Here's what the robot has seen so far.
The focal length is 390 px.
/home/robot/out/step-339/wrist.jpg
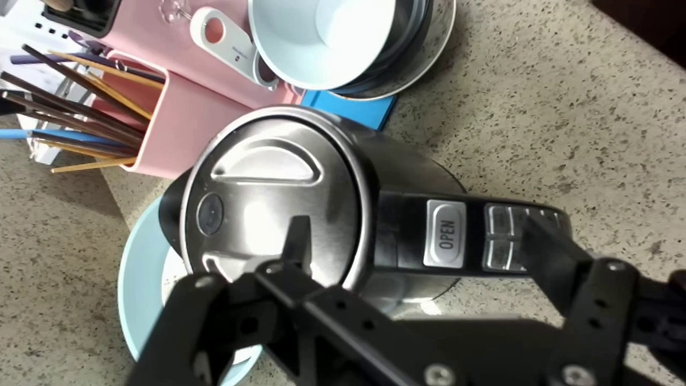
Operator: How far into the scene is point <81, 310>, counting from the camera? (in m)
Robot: 0.452 m.
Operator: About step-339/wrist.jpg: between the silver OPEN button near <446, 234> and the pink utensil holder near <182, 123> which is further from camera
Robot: The pink utensil holder.
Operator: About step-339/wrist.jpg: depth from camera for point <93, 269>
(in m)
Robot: 0.500 m.
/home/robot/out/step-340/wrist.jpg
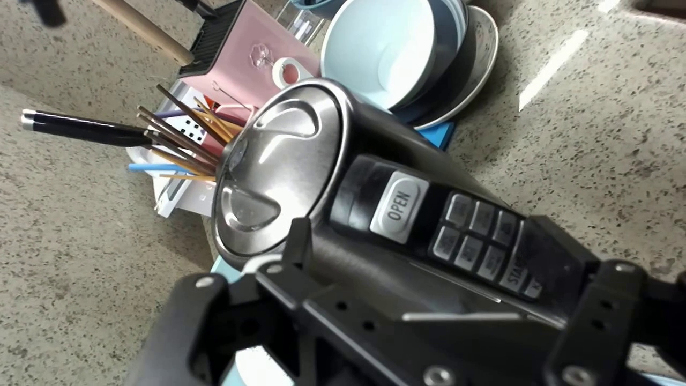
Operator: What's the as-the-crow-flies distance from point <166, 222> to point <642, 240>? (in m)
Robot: 0.655 m.
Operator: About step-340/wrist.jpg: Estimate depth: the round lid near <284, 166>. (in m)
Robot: 0.207 m.
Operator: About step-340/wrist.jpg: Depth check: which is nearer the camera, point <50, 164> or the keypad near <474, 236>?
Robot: The keypad near <474, 236>.
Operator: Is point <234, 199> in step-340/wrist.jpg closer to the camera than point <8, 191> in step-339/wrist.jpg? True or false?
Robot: True.
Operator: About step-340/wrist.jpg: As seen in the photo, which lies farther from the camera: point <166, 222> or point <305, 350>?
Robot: Point <166, 222>.
